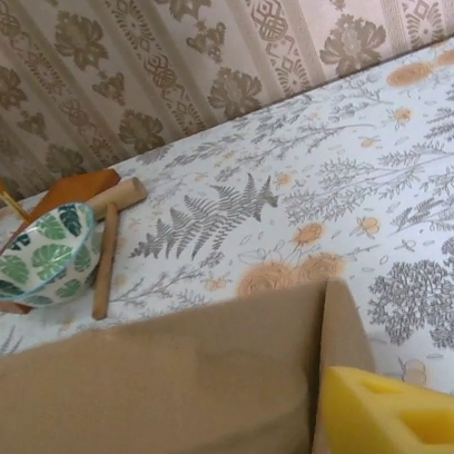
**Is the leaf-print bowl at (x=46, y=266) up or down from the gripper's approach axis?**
down

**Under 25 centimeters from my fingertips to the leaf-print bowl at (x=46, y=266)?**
no

